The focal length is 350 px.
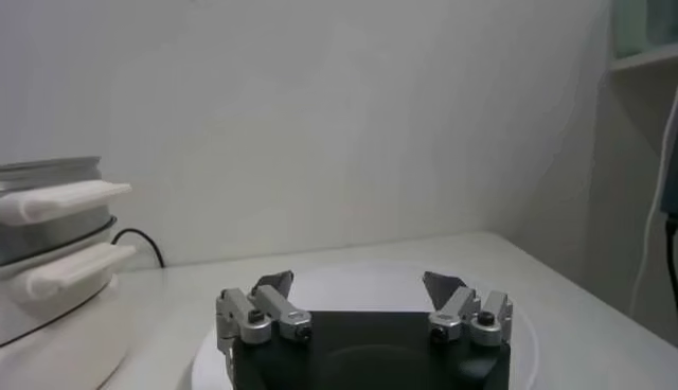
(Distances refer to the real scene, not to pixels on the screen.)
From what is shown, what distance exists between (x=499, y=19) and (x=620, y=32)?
210 millimetres

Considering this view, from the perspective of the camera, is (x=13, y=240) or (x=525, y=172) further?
(x=525, y=172)

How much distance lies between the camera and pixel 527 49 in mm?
604

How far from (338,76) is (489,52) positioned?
0.27 m

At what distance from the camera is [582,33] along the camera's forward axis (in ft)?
1.98

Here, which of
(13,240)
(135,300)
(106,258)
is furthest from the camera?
(135,300)

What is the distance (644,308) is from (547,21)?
1.915 ft

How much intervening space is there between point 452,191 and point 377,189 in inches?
5.60

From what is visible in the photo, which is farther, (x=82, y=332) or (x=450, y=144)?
(x=450, y=144)

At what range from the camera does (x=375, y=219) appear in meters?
0.66

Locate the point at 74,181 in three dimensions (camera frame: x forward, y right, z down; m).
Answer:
(0.313, -0.244, -0.013)

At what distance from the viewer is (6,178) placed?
260mm

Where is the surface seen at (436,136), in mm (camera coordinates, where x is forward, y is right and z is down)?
(631, 171, -110)

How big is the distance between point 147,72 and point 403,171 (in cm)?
48.4

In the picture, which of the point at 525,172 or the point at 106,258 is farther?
the point at 525,172

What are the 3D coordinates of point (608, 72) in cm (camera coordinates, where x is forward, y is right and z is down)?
(61.8, 47.8, -22.3)

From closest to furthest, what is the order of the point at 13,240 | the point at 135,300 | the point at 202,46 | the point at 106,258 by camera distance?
the point at 13,240, the point at 106,258, the point at 135,300, the point at 202,46

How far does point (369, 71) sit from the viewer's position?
60.4 centimetres

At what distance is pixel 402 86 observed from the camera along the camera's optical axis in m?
0.61

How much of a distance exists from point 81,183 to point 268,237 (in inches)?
14.77

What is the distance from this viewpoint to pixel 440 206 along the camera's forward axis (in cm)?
65.7

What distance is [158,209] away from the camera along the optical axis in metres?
0.65

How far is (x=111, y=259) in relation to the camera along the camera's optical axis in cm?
31.5
